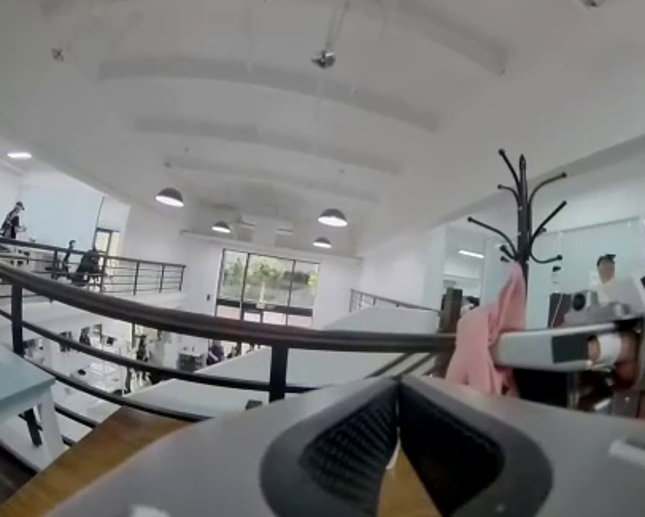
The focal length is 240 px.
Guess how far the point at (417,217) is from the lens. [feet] 11.4 feet.
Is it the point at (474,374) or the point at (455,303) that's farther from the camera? The point at (455,303).
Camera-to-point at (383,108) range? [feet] 10.1 feet.
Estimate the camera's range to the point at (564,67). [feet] 3.1 feet.
